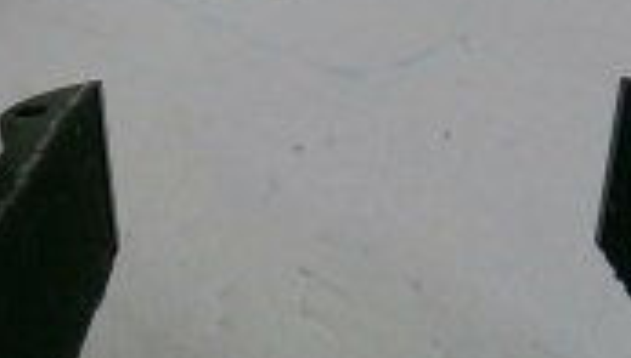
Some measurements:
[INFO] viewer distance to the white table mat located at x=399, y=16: 0.252 m.
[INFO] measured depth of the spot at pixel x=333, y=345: 0.173 m.
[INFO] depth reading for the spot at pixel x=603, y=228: 0.119 m.
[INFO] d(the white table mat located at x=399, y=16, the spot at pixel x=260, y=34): 0.046 m.
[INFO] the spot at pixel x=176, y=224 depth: 0.190 m.
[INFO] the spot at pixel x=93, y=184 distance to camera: 0.109 m.
